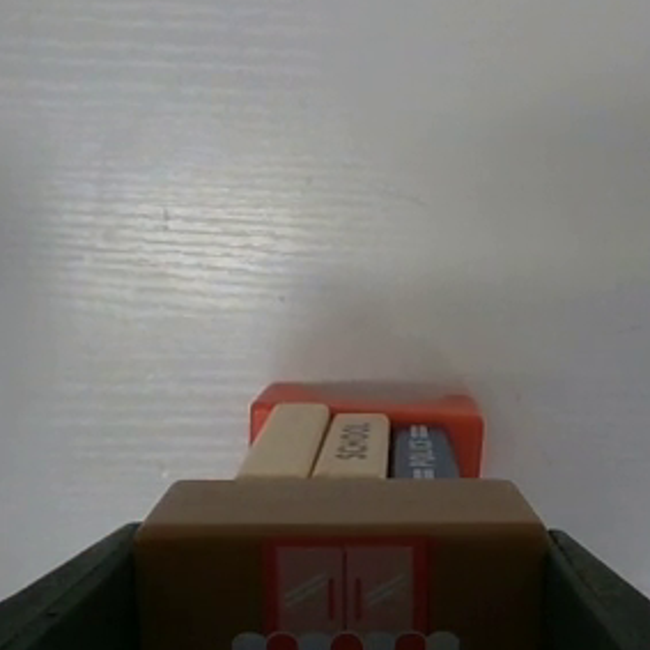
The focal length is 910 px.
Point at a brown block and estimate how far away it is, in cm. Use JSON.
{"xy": [295, 596], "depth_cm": 12.8}
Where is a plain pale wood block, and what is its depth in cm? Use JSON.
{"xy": [354, 446], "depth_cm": 19.1}
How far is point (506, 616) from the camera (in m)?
0.130
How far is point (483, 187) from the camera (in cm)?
24.3
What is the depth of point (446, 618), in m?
0.130
